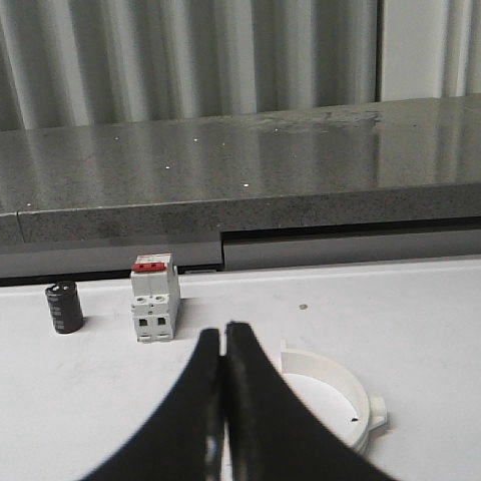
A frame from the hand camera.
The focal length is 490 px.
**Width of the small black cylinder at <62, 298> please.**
About 1.1 in, judging by the image.

